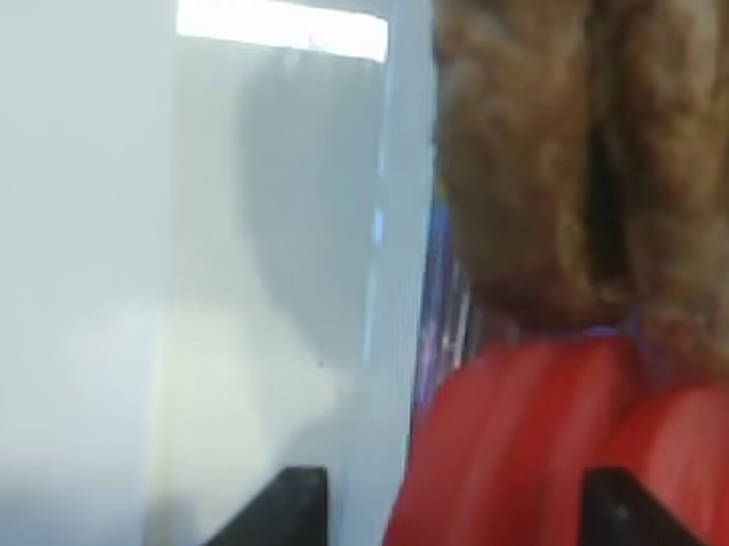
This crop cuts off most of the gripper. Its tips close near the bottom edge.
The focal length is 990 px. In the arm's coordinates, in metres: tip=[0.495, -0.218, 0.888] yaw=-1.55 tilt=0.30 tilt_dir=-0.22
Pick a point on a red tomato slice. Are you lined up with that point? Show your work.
Red tomato slice: at (679, 441)
Where the gripper would land: (456, 539)
Offset right in the picture: about 0.035 m
Offset up in the picture: about 0.008 m
Picture right, in the arm's axes = (cos(yaw), sin(yaw)) = (cos(-1.55), sin(-1.55)) = (0.021, -1.000)
Picture up, in the arm's axes = (-sin(yaw), cos(yaw)) = (1.000, 0.021)
Move = offset right * picture right + offset up * picture up = 0.035 * (0.021, -1.000) + 0.008 * (1.000, 0.021) = (0.009, -0.035) m
Target = tip + move = (0.495, -0.218) + (0.009, -0.035) = (0.504, -0.253) m
Length of the move = sqrt(0.009^2 + (-0.035)^2) = 0.036 m
Lined up (within 0.02 m)? 0.036 >= 0.02, so no
